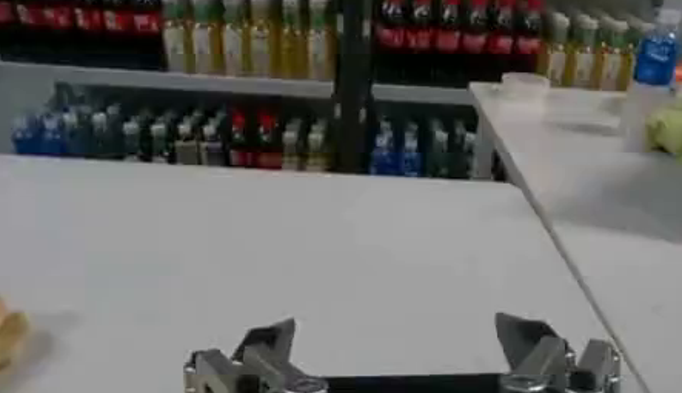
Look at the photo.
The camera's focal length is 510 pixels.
How far back from the lens is the spot at 639,13?
a: 217 centimeters
b: 154 centimeters
c: 109 centimeters
d: 77 centimeters

b

How far back from the lens is the spot at 525,96?
a: 103 centimeters
b: 55 centimeters
c: 29 centimeters
d: 16 centimeters

a

How far back from the lens is the spot at 644,50?
a: 46 centimeters
b: 80 centimeters

b

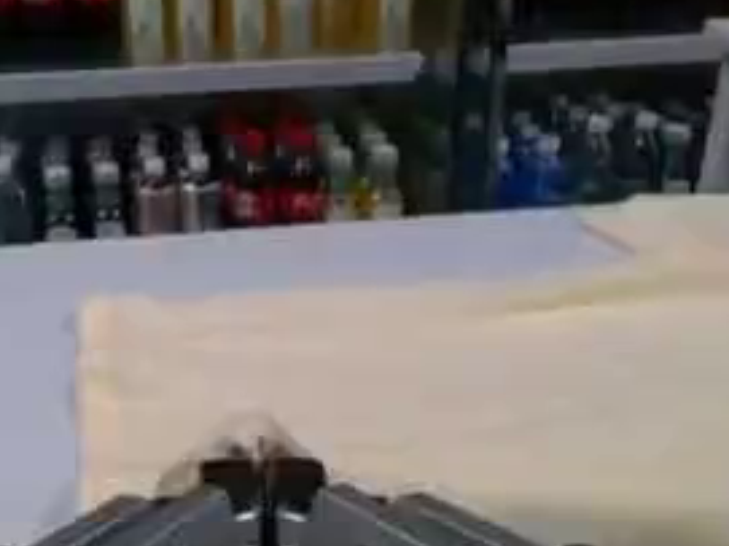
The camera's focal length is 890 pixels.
How far back from the lens is the spot at 684,173?
a: 97 centimeters
b: 238 centimeters
c: 152 centimeters

c

How far back from the lens is the spot at 625,184?
a: 74 centimeters
b: 106 centimeters
c: 52 centimeters
d: 152 centimeters

d

How far back from the lens is the spot at 426,372?
a: 24 centimeters
b: 136 centimeters
c: 43 centimeters
d: 77 centimeters

c

